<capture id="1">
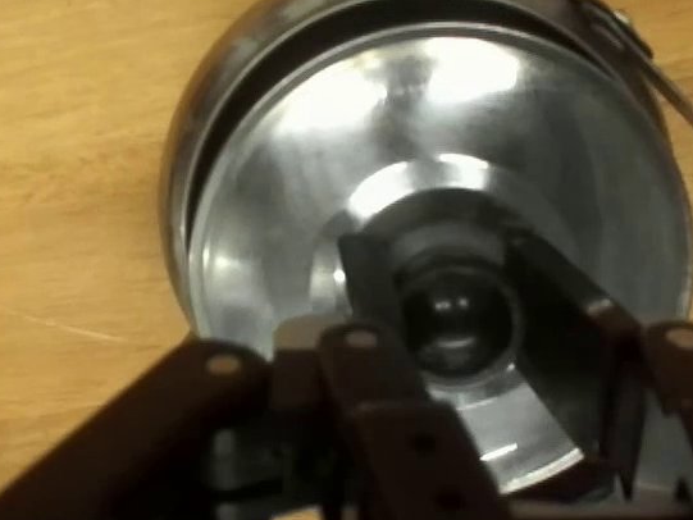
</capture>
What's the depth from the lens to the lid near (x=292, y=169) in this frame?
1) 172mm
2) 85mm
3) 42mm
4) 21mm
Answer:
1) 172mm
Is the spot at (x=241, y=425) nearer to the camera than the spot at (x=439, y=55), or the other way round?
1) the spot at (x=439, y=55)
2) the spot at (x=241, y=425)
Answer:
2) the spot at (x=241, y=425)
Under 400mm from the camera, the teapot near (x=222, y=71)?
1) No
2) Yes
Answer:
2) Yes
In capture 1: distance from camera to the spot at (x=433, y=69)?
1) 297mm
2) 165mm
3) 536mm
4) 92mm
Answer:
2) 165mm
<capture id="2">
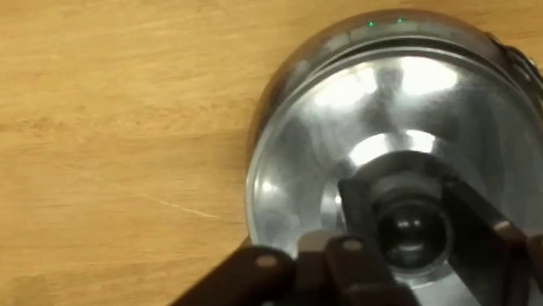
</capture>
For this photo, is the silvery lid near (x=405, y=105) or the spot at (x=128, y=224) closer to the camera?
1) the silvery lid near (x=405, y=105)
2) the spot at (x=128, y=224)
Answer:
1) the silvery lid near (x=405, y=105)
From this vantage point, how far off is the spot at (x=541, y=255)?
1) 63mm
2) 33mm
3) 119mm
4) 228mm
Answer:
3) 119mm
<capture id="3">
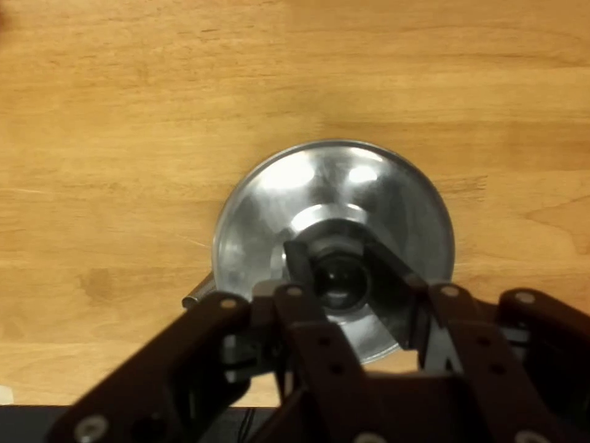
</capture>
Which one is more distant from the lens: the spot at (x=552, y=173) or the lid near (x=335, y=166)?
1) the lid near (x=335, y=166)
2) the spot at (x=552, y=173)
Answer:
2) the spot at (x=552, y=173)
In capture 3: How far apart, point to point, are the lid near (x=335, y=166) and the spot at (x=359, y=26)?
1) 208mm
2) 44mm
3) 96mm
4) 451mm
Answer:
1) 208mm
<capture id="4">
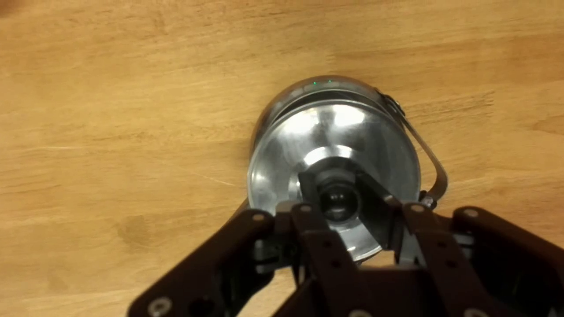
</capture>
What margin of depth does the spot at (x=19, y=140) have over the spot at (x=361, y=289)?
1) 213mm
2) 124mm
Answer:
1) 213mm
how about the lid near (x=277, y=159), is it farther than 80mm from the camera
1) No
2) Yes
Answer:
2) Yes
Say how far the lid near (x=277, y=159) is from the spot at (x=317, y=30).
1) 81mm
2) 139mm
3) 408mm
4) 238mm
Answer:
2) 139mm
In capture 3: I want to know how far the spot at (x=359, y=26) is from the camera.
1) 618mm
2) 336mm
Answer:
2) 336mm
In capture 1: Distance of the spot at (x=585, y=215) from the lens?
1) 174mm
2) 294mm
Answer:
1) 174mm
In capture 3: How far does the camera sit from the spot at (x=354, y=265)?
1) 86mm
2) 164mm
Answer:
2) 164mm
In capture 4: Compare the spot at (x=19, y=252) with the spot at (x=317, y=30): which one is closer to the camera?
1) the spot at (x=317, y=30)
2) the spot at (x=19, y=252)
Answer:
1) the spot at (x=317, y=30)
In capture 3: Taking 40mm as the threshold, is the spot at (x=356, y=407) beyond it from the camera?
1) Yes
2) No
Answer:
1) Yes
